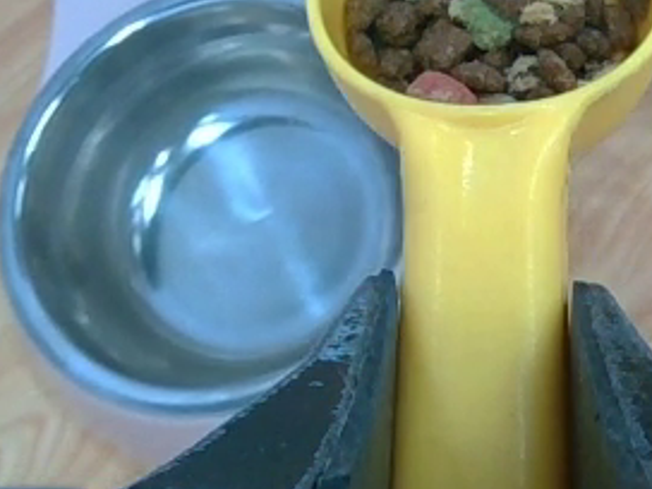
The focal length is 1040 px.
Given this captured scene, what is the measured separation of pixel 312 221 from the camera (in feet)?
1.115

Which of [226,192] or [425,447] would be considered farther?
[226,192]

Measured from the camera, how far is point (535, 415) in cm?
12.2

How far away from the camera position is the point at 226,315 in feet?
1.106

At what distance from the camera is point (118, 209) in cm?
34.4

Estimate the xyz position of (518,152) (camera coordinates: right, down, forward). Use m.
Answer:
(0.026, -0.012, 0.137)

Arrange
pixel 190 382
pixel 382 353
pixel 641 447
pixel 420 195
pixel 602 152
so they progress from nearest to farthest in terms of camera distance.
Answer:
pixel 641 447
pixel 382 353
pixel 420 195
pixel 190 382
pixel 602 152

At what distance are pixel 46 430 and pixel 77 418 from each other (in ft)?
0.035

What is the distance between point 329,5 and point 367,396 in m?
0.082

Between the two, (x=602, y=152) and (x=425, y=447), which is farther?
(x=602, y=152)

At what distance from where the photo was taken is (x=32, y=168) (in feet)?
1.070

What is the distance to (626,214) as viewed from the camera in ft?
1.062

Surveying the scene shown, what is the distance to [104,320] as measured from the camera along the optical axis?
0.322 m

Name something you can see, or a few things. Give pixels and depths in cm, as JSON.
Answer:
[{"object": "scoop", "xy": [483, 197], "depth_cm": 13.5}]

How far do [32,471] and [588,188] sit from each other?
0.200 metres

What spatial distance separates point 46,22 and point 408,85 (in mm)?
272

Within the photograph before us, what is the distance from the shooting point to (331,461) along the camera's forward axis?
8.6cm

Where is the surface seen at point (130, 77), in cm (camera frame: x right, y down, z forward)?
(-6.0, -5.3, 33.7)
